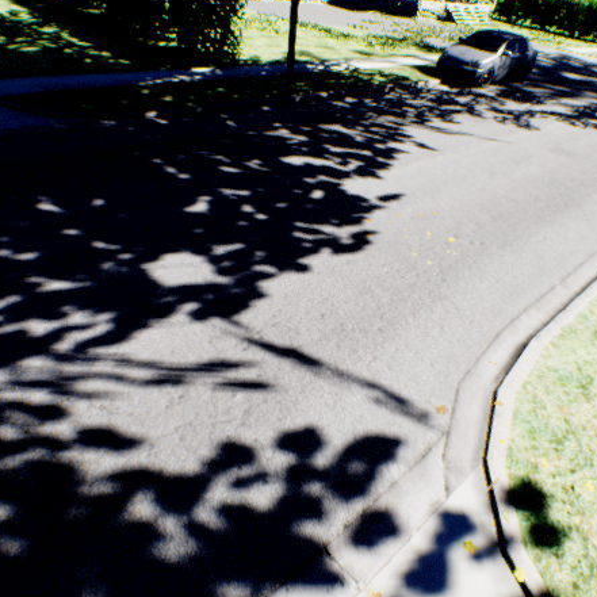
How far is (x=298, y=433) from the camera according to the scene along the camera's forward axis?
12.6 ft

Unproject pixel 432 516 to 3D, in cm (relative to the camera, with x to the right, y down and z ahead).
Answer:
(108, 175, 334)

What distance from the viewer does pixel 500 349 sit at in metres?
4.99

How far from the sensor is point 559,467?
12.1ft

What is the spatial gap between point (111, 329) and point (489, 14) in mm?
43342

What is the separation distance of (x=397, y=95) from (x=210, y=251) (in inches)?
424

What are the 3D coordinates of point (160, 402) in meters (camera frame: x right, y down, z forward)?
(-1.25, 0.96, 3.99)

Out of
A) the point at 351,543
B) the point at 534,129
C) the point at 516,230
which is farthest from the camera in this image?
the point at 534,129

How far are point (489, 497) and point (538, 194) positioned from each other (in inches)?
290

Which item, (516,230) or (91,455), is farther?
(516,230)

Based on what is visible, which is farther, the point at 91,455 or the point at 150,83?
the point at 150,83

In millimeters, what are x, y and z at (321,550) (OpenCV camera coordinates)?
(172, 1849, 3085)

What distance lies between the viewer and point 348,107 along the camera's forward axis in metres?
12.2

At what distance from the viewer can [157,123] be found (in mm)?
9598

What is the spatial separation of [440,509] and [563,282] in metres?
4.52

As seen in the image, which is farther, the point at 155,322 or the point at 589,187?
the point at 589,187

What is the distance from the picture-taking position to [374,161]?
9.24m

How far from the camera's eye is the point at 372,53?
19093 mm

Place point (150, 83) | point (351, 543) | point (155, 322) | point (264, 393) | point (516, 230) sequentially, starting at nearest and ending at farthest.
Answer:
1. point (351, 543)
2. point (264, 393)
3. point (155, 322)
4. point (516, 230)
5. point (150, 83)

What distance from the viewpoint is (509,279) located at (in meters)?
6.21

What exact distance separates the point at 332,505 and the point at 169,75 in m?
12.4

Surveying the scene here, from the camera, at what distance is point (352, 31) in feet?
76.3

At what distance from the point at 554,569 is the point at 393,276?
12.4 ft
